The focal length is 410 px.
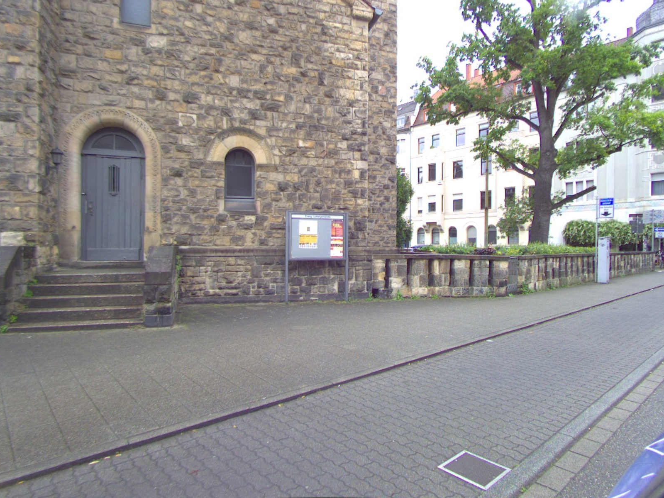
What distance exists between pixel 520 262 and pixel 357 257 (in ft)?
17.5

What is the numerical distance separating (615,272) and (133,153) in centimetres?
1925

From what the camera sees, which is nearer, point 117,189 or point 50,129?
point 50,129

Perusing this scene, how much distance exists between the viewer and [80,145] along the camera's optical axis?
8.35 meters

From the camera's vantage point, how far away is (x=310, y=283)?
9.48m

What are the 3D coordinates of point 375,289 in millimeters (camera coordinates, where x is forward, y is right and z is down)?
(10413, 1096, 994)

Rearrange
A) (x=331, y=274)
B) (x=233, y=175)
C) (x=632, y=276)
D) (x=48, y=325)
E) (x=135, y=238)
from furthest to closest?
(x=632, y=276) → (x=233, y=175) → (x=331, y=274) → (x=135, y=238) → (x=48, y=325)

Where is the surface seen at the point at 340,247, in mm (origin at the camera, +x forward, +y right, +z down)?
(9493, 181, -46)

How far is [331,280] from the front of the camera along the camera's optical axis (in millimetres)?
9654

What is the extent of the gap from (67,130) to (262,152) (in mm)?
3856

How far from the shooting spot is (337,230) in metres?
9.48

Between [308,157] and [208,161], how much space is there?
2.27 m

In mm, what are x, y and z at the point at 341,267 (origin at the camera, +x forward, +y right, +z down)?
(9754, 221, 419)

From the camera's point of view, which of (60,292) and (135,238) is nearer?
(60,292)

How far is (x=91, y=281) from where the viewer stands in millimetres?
7183

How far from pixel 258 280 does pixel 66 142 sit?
4.66 m

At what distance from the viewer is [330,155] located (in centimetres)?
976

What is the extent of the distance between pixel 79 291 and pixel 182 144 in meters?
3.55

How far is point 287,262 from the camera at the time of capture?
9076 mm

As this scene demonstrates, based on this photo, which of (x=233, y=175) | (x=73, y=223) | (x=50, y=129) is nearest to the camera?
(x=50, y=129)

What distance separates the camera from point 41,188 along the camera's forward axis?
720cm

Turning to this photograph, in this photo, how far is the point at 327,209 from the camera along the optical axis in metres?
9.75

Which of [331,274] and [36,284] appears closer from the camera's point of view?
[36,284]
